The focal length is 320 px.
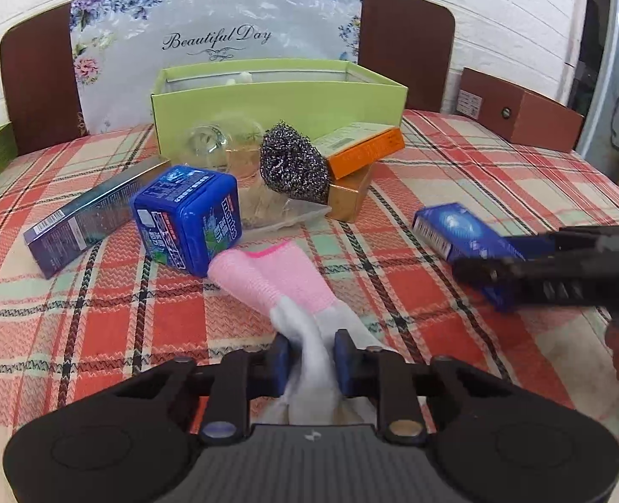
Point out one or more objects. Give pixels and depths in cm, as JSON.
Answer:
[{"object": "plaid cloth", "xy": [104, 311], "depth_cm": 16.6}, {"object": "floral board", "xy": [216, 39], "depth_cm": 39.0}, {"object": "pink-and-white sock", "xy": [291, 300], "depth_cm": 13.8}, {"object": "green box", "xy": [274, 95], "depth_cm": 27.5}]

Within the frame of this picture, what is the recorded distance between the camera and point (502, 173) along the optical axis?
0.378m

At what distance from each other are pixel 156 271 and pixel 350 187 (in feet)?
0.508

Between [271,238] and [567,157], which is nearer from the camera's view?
[271,238]

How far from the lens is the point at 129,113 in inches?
16.49

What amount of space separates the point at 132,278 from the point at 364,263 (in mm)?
160

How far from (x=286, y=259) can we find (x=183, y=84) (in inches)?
13.10

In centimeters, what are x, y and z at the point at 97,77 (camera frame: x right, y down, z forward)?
(-33.2, -27.5, 35.7)

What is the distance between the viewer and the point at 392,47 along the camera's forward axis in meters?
0.469

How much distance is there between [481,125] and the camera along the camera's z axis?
0.531m

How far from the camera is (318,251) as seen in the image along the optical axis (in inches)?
8.67

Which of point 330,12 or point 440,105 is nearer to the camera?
point 330,12

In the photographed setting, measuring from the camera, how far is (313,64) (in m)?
0.403

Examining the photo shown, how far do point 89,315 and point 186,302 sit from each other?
69mm

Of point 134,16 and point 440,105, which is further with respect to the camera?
point 440,105

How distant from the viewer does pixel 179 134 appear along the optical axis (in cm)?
26.9

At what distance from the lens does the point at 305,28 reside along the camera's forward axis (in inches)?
16.34

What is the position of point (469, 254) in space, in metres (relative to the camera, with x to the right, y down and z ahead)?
(0.111, 0.002, 0.201)
